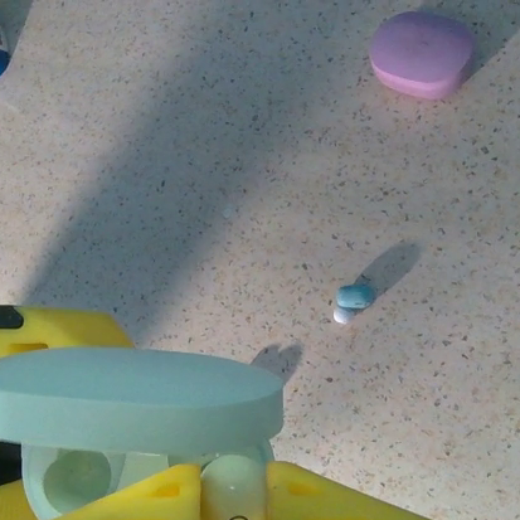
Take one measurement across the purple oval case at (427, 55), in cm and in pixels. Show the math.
True span ≈ 5.9 cm
Edge pixels: (371, 41), (470, 66)
Apparent span = √((470 - 371)² + (66 - 41)²) = 102 px
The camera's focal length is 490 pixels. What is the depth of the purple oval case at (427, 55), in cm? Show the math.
Depth = focal length × true span / apparent span = 490 × 5.9 / 102 = 28.3 cm
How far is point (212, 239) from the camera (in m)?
0.357
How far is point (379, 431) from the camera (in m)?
0.288
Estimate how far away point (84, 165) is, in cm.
42.4
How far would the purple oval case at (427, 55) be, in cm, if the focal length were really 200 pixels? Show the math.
Depth = focal length × true span / apparent span = 200 × 5.9 / 102 = 11.6 cm
